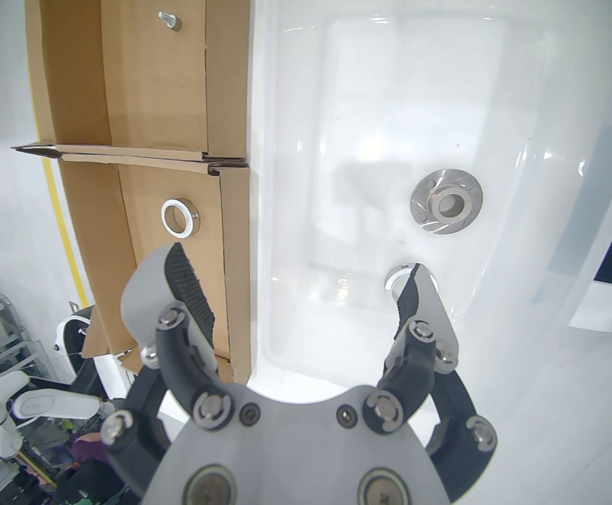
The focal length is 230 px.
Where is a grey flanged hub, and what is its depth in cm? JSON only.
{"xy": [447, 200], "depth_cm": 18.4}
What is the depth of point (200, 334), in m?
0.083
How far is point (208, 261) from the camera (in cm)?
30.5
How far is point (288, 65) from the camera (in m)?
0.201
